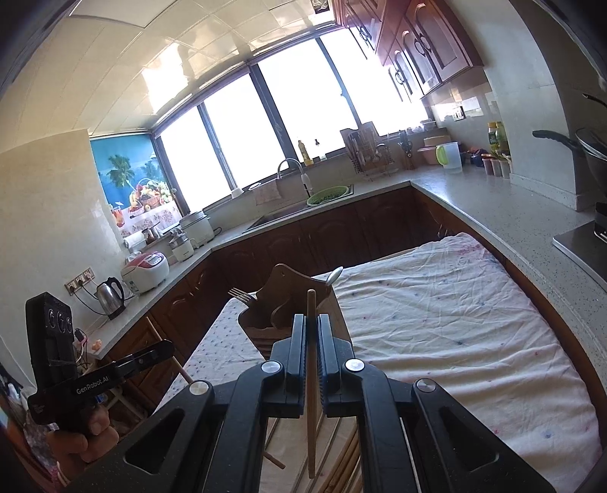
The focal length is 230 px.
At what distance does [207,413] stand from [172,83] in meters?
2.361

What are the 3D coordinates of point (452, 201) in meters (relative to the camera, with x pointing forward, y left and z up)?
(0.662, -0.486, 0.200)

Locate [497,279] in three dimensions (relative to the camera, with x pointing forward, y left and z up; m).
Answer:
(0.354, -0.377, -0.038)

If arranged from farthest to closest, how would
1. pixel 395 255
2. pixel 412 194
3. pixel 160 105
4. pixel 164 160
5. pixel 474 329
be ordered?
pixel 164 160, pixel 160 105, pixel 412 194, pixel 395 255, pixel 474 329

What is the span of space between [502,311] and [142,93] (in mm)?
2432

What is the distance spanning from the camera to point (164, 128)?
6.279ft

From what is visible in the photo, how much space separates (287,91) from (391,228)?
1523mm

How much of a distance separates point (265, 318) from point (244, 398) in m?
0.337

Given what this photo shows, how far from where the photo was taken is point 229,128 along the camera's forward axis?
1.916m

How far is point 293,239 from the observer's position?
4.847ft

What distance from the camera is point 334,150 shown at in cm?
183.9

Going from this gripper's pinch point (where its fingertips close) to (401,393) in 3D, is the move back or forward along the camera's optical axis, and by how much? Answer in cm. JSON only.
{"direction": "back", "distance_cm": 6.6}

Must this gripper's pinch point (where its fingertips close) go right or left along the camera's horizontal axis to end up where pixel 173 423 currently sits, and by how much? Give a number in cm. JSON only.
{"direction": "left", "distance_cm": 4.2}

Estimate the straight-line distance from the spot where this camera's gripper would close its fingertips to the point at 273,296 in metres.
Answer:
0.261

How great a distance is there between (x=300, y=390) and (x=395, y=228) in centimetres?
137.7

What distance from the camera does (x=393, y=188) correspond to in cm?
122.4

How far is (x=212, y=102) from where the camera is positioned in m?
1.805

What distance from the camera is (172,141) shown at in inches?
79.32

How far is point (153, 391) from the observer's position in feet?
2.837

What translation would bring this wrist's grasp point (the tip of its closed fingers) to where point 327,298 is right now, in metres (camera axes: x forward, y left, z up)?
(0.193, -0.026, -0.017)

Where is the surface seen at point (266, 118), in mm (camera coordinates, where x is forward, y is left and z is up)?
(1830, 383, 1292)

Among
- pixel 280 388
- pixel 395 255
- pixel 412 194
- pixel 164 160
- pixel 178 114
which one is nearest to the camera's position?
pixel 280 388

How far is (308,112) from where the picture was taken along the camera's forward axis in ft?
5.732

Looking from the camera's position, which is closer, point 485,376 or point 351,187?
point 485,376

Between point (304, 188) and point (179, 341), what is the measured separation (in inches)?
57.12

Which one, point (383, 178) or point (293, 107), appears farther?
point (293, 107)

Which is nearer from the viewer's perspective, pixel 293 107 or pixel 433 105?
pixel 433 105
